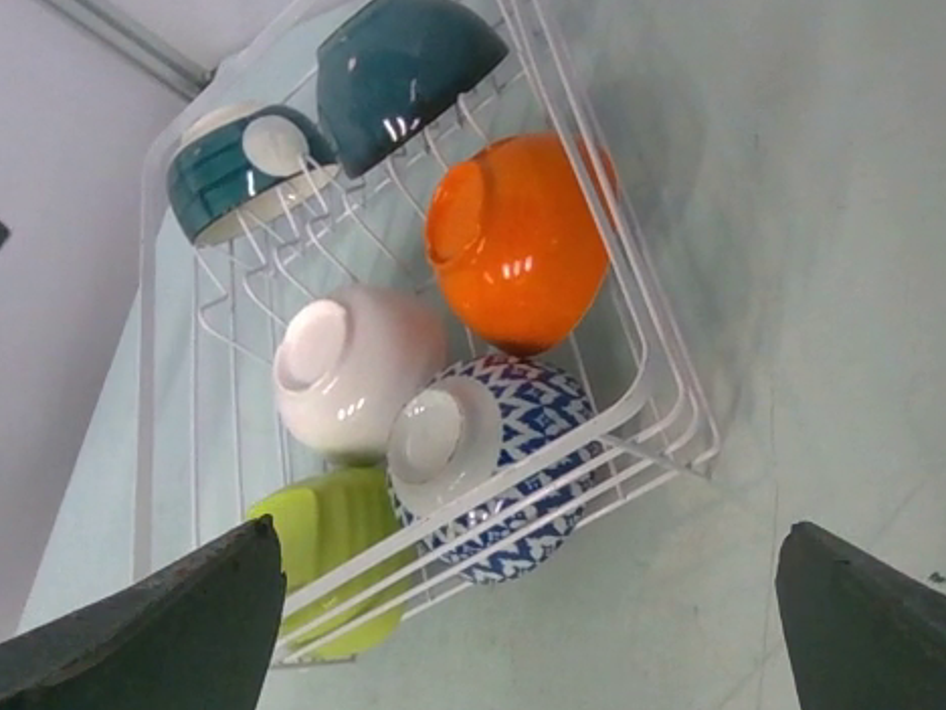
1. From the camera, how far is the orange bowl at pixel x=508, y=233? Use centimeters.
~40.4 centimeters.
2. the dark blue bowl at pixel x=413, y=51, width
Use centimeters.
~10.4 centimeters.
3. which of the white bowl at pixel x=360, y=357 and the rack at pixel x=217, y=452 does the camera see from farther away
The rack.
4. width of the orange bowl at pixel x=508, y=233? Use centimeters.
~8.3 centimeters.
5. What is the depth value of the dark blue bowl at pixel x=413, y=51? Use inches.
~18.5 inches.
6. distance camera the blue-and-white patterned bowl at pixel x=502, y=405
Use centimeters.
~39.7 centimeters.
